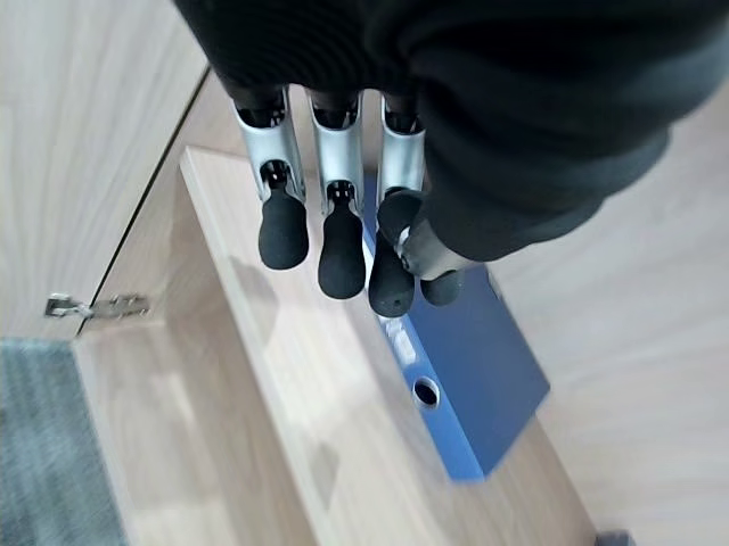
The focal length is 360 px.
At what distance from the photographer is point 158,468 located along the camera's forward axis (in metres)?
0.478

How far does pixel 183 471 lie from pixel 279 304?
394 mm

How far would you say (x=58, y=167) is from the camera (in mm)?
261

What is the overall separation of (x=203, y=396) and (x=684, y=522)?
632 mm

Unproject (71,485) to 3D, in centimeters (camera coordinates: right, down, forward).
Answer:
(-37.8, 24.5, 44.8)

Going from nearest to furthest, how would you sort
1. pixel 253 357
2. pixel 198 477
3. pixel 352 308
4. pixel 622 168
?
1. pixel 622 168
2. pixel 253 357
3. pixel 352 308
4. pixel 198 477

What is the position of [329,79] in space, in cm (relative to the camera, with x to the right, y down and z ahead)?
(-0.9, -4.6, 7.8)

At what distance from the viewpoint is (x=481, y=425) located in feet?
0.981

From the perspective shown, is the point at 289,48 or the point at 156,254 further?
the point at 156,254

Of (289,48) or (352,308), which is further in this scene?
(352,308)

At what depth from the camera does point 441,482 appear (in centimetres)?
28.0

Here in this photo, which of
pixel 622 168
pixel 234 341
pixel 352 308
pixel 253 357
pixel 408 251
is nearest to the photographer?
pixel 622 168

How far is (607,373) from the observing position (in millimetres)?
414

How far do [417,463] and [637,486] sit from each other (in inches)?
12.47

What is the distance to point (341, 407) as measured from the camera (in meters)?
0.247

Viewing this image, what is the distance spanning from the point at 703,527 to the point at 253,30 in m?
0.575

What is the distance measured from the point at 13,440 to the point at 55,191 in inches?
13.96

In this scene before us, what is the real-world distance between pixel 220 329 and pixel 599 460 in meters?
0.578

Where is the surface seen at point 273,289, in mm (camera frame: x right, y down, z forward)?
(-69, -2, 252)

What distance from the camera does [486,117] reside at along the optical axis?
58mm

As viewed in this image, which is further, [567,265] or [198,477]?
[198,477]

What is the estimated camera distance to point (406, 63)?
0.210 feet

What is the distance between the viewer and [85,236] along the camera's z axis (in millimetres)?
329
